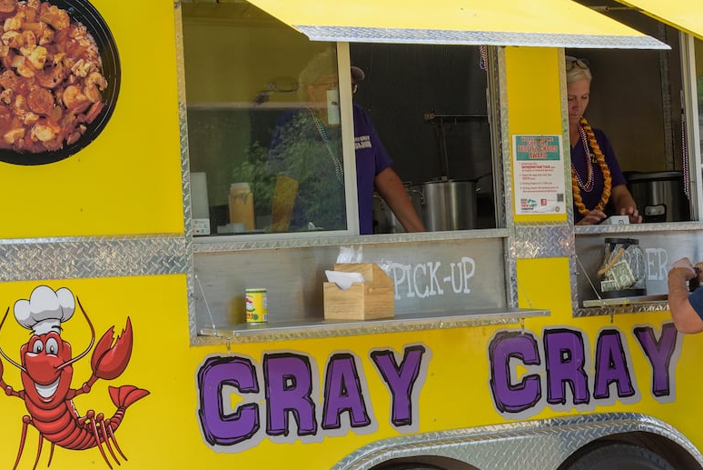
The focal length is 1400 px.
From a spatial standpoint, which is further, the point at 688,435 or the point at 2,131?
the point at 688,435

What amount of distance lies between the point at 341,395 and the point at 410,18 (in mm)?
1416

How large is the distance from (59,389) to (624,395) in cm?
233

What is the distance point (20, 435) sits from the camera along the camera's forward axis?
4785 mm

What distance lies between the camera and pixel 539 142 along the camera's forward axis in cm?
578

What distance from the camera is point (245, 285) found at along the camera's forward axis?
524cm

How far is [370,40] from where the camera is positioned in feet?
15.9

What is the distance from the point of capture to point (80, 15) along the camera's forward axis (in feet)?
16.3

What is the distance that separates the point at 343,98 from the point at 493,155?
0.68 meters

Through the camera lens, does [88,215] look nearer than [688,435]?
Yes

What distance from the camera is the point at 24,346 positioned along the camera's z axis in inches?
189

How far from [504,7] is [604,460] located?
1873mm

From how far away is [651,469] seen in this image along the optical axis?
5.76m

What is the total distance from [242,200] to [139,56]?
2.30ft

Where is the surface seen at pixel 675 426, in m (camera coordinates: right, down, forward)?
(1.38, 0.82, 5.91)

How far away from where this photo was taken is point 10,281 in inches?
189

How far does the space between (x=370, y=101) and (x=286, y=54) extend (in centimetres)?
206

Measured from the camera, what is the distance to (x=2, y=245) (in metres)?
4.79

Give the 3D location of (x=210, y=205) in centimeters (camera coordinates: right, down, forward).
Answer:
(-53, -11, 531)

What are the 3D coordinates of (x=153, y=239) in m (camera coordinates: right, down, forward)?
(-0.69, 0.02, 5.02)
